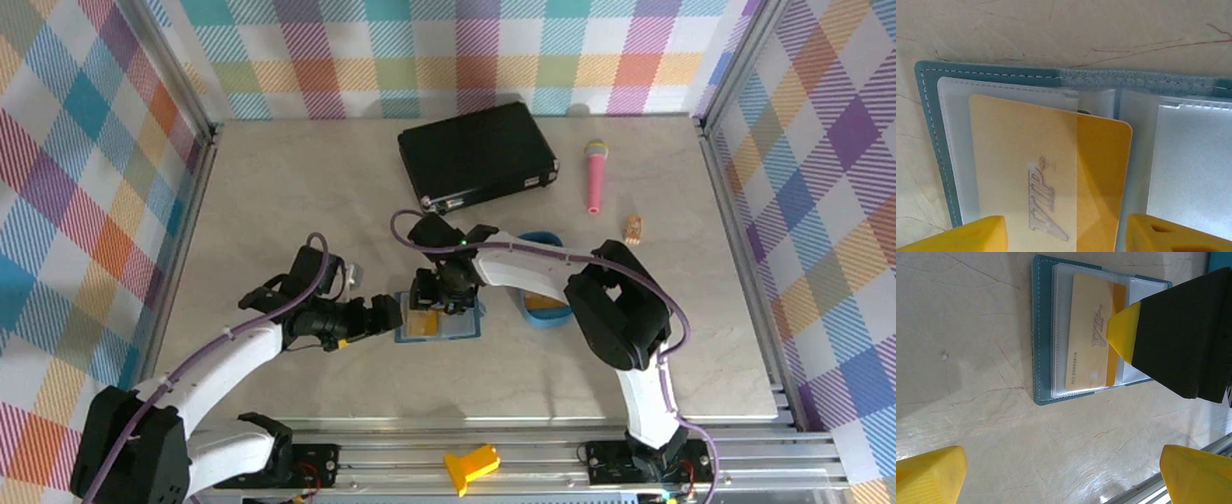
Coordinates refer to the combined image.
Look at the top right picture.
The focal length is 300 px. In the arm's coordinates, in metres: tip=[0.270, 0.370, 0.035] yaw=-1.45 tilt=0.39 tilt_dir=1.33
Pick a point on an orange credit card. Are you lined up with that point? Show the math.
Orange credit card: pixel (1041, 179)
Spot straight below the gripper: (1075, 213)
Offset right in the image ≈ -0.012 m
Offset up in the image ≈ 0.011 m
Image right, in the arm's axes = (cos(yaw), sin(yaw)) = (cos(-1.45), sin(-1.45)) = (0.121, -0.993)
Image up, in the arm's axes = (-sin(yaw), cos(yaw)) = (0.993, 0.121)
Move = offset right · image right + offset up · image up = -0.012 · (0.121, -0.993) + 0.011 · (0.993, 0.121) = (0.009, 0.013) m
Target = tip + move = (0.270, 0.370) + (0.009, 0.013) = (0.279, 0.383) m
Length of the move = √(0.009² + 0.013²) = 0.016 m
Lined up (within 0.02 m)? 0.016 < 0.02, so yes
